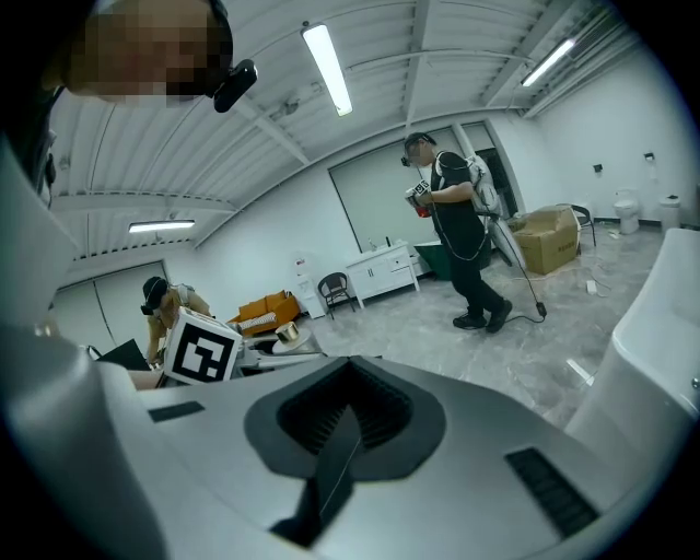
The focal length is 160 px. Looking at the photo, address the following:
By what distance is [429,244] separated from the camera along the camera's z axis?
2.48 m

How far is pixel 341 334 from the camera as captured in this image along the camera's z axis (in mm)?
2118

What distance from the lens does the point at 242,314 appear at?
11.393 ft

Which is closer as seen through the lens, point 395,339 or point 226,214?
point 395,339

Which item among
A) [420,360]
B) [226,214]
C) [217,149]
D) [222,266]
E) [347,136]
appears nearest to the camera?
[420,360]

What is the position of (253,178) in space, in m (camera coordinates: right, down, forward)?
(-1.775, -1.807, 2.546)

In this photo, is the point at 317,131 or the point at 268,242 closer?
the point at 317,131

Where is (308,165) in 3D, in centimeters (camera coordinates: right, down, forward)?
(-77.8, -213.5, 279.4)

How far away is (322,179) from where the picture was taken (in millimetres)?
2838

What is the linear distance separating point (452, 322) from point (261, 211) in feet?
12.29

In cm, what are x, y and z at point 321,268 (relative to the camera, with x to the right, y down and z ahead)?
(-55.4, -16.0, 318.6)

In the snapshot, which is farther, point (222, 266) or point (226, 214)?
point (222, 266)

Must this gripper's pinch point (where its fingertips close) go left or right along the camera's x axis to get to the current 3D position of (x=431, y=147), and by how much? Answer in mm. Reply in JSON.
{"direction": "right", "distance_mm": 605}

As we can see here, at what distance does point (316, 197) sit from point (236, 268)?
8.125 feet

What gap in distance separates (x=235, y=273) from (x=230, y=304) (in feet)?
2.99

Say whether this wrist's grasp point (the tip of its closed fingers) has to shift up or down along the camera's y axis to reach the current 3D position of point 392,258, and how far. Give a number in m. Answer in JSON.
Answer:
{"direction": "up", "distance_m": 0.324}

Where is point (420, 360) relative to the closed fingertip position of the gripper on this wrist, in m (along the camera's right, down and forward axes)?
(0.571, 0.613, 1.072)

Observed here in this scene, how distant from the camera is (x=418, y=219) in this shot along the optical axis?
9.220 feet

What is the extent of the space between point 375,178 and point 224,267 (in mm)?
3951

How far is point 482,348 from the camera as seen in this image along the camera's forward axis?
98.1 centimetres

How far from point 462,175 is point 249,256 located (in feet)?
12.68

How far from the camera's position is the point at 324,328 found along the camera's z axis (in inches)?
97.40

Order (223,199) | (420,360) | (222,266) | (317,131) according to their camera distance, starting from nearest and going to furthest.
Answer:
(420,360), (317,131), (223,199), (222,266)

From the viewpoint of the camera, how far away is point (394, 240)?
294.6cm

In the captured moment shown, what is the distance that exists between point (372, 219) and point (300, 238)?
4.687ft

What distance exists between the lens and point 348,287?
306.9 cm

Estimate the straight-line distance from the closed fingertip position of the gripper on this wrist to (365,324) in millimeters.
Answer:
2124
